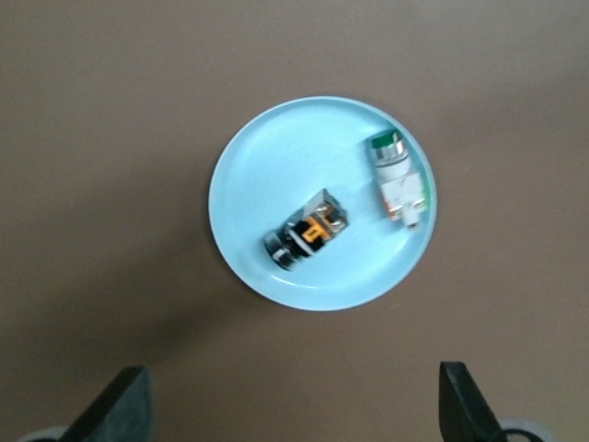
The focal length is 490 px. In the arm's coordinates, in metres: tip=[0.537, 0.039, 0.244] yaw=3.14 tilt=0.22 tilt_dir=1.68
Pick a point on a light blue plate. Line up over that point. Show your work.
Light blue plate: at (304, 147)
Spot straight below the gripper: (308, 173)
Offset right in the picture ≈ -0.002 m
Offset up in the picture ≈ 0.022 m
Picture right, in the arm's axes = (cos(yaw), sin(yaw)) = (cos(3.14), sin(3.14)) = (-1.000, 0.002)
Picture up, in the arm's axes = (-sin(yaw), cos(yaw)) = (-0.002, -1.000)
Move = offset right × picture right + offset up × picture up = -0.002 × (-1.000, 0.002) + 0.022 × (-0.002, -1.000) = (0.002, -0.022) m
Goal = tip + move = (0.537, 0.039) + (0.002, -0.022) = (0.539, 0.017) m
Length of the move = √(0.002² + (-0.022)²) = 0.022 m
Lined up before the move (within 0.02 m)? 0.022 ≥ 0.02, so no
